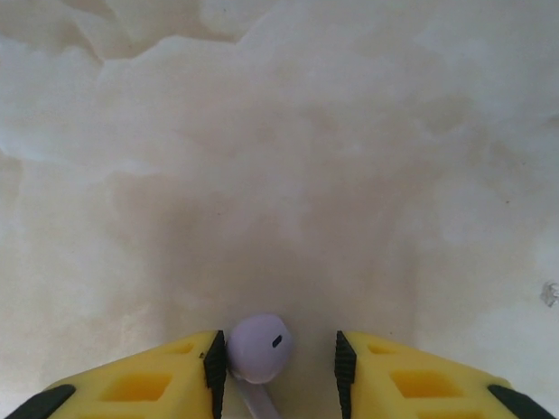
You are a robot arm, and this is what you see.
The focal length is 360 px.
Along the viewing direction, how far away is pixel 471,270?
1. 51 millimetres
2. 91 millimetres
2
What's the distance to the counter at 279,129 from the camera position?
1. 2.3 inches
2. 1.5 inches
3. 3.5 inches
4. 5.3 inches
3
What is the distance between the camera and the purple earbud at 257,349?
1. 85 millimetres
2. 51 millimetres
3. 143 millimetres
1
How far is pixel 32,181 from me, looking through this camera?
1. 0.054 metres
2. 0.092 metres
2
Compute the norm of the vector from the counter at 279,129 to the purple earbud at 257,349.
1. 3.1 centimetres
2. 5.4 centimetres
2
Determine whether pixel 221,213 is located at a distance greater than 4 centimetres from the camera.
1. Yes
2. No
1
